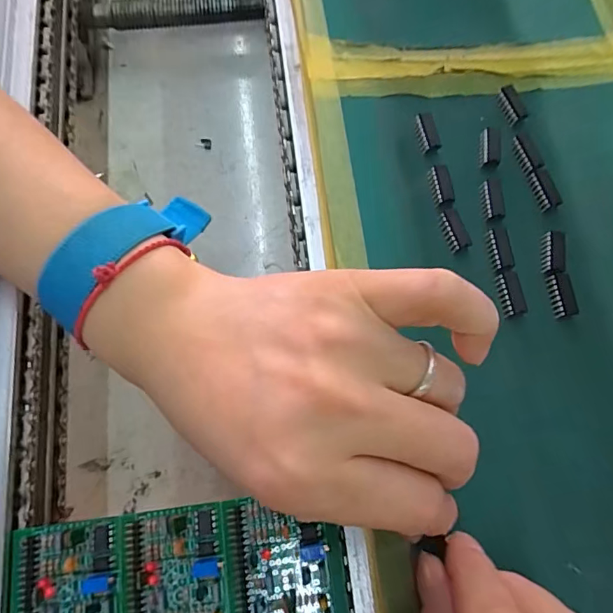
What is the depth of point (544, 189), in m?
0.226
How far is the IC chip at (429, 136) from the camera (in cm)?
23.7
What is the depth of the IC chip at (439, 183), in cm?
22.7
